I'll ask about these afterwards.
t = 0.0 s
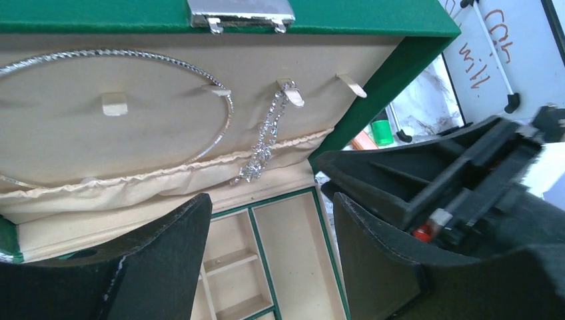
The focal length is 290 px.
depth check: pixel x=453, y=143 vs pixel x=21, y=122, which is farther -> Probably pixel x=453, y=143.
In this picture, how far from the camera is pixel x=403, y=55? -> 163 mm, roughly.
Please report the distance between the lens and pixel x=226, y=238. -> Approximately 243 mm.
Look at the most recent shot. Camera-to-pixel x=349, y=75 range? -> About 171 mm from the camera.
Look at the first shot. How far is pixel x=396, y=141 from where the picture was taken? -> The camera is 408 mm from pixel x=396, y=141.
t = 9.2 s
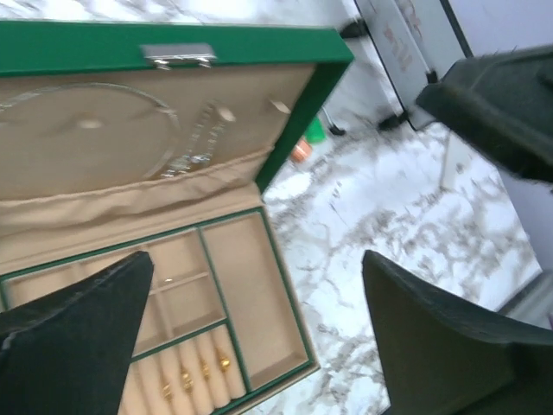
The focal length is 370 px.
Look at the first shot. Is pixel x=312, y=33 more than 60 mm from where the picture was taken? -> Yes
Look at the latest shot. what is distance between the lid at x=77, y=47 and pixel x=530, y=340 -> I get 180 mm.
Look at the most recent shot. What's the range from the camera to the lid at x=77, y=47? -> Depth: 155 mm.
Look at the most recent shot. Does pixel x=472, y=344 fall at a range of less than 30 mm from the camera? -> No
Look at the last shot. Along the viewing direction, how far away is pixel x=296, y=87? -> Looks like 253 mm.
